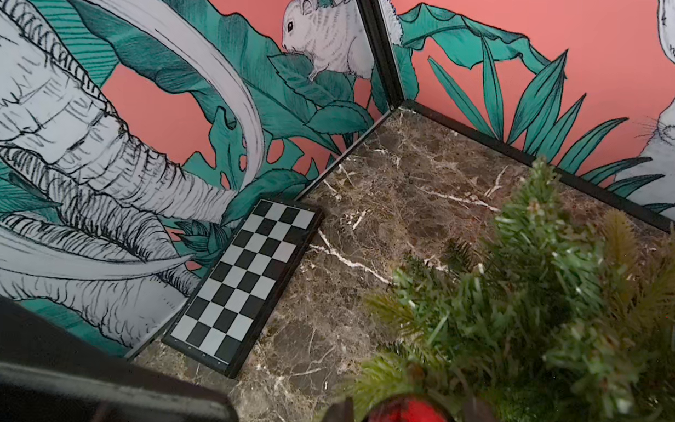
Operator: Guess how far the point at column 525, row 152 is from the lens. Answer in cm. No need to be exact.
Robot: 61 centimeters
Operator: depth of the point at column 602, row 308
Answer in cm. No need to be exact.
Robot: 13 centimeters
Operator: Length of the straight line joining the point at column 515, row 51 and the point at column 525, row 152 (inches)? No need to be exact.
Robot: 7 inches
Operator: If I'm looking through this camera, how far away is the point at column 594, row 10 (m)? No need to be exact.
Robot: 0.38 meters
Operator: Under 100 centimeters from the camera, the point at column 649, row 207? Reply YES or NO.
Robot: YES
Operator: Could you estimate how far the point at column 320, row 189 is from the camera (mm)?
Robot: 734 millimeters
